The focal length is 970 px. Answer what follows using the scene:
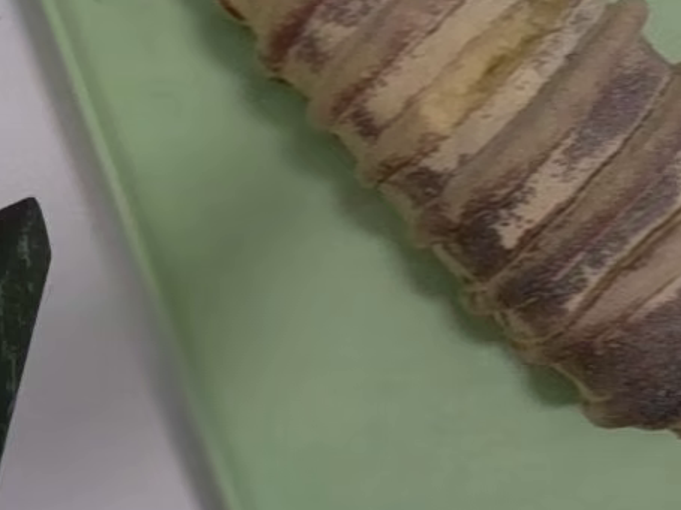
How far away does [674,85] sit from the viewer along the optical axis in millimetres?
194

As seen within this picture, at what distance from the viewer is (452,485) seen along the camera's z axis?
224 millimetres

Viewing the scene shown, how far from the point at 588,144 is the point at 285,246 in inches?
2.82

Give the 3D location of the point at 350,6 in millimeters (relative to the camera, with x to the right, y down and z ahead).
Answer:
(2, -47, 185)

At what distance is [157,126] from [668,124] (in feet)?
0.357

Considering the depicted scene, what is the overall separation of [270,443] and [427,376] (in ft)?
0.129

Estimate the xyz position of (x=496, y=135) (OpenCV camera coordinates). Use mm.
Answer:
(30, -23, 188)

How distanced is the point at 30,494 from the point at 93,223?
0.062m

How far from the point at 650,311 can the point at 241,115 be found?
0.322ft

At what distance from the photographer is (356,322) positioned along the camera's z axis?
22.2cm

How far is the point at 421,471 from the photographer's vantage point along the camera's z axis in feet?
0.733

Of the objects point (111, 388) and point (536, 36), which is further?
point (111, 388)

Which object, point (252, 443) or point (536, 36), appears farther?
point (252, 443)

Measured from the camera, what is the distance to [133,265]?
21.8 centimetres

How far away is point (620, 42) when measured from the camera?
0.619ft

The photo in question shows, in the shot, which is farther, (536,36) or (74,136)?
(74,136)

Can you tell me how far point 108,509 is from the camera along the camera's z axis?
21.6 centimetres

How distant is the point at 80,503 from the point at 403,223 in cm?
9.7

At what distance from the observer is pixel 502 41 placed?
190 millimetres

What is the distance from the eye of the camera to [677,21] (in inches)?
9.24

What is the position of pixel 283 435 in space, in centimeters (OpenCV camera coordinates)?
(-1.3, 4.1, 22.0)
